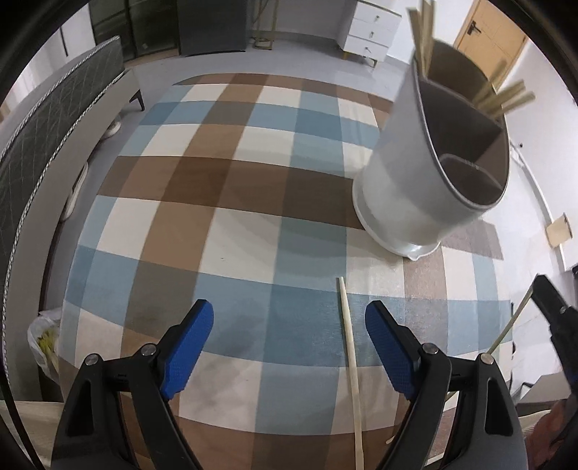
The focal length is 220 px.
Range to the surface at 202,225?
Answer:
approx. 189mm
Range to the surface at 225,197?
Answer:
approx. 203mm
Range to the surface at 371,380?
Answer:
approx. 154mm
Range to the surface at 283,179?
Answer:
approx. 219mm
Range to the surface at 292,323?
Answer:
approx. 167mm
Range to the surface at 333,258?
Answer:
approx. 192mm
